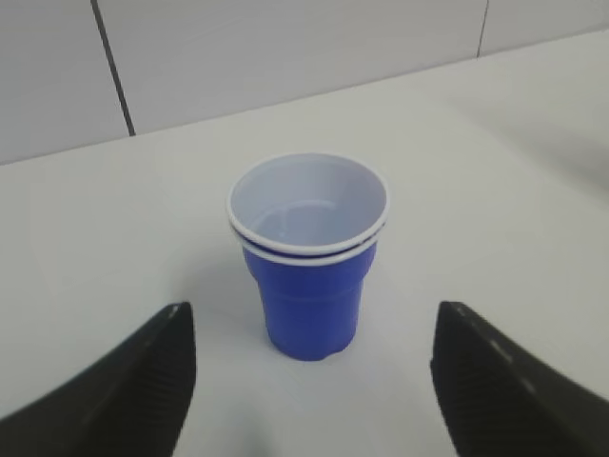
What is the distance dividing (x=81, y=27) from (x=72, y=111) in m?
0.070

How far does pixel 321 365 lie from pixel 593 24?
611 millimetres

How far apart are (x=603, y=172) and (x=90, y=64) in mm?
407

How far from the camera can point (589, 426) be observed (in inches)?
2.64

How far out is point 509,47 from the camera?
1.864 feet

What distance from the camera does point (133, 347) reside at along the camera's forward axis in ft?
0.306

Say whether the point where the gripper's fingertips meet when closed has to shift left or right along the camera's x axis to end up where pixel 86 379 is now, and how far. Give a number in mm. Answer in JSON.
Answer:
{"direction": "left", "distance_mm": 40}

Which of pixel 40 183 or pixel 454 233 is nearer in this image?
pixel 454 233

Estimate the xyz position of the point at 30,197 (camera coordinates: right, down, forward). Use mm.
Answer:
(-205, -12, 355)

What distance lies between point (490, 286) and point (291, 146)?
20.3cm

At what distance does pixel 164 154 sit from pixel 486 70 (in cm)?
35.8

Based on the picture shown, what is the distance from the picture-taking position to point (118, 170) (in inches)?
15.00

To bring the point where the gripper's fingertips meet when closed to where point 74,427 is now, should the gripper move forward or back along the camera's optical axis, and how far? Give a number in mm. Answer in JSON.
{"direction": "back", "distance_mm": 53}

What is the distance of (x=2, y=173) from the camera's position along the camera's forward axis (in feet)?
1.254

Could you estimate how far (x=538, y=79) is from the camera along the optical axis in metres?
0.497

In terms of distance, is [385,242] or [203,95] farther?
[203,95]

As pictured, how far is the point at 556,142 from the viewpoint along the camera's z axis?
1.290ft

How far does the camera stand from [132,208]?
339mm

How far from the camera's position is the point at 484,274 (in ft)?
0.910

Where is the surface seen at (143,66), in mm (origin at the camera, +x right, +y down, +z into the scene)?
(-137, -125, 400)

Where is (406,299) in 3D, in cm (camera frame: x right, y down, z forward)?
(5.8, 4.9, 26.5)

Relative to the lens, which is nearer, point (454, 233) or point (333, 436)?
point (333, 436)

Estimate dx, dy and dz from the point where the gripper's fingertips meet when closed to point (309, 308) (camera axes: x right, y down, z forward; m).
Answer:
(0.000, 0.009, 0.081)

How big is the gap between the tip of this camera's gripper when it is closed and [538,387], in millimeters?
56

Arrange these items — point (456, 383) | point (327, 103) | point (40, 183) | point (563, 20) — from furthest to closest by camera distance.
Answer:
point (563, 20)
point (327, 103)
point (40, 183)
point (456, 383)

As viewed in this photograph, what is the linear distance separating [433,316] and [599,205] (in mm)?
162

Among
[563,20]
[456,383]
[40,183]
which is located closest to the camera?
[456,383]
